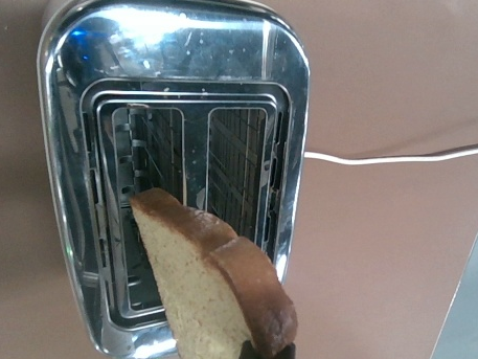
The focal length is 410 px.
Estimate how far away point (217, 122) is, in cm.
27.8
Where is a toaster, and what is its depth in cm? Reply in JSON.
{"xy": [175, 89], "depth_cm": 21.8}
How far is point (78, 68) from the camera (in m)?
0.20
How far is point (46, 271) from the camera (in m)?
0.42
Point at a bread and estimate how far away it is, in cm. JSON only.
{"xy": [224, 296], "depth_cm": 15.4}
